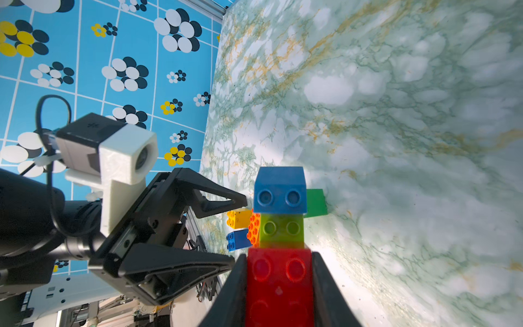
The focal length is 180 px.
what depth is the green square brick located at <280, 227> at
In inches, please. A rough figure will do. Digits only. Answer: 4
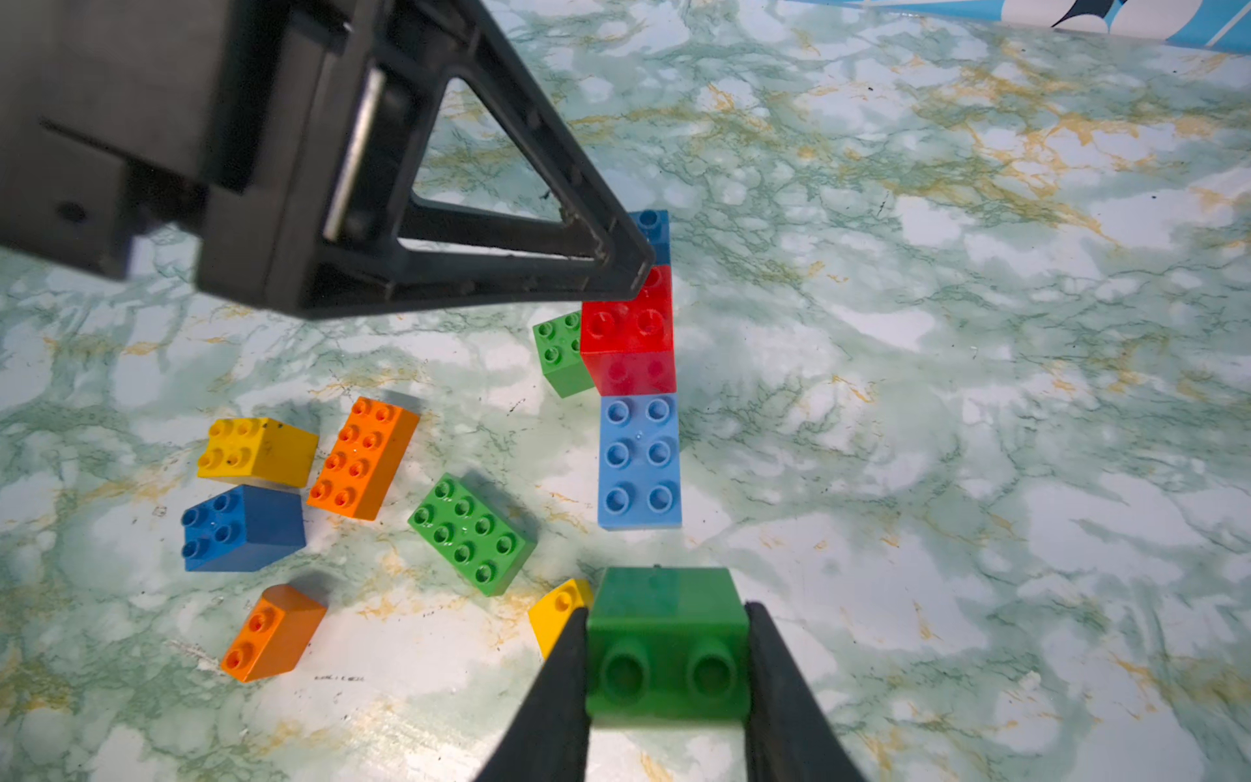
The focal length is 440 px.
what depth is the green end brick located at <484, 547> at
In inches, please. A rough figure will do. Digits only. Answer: 9
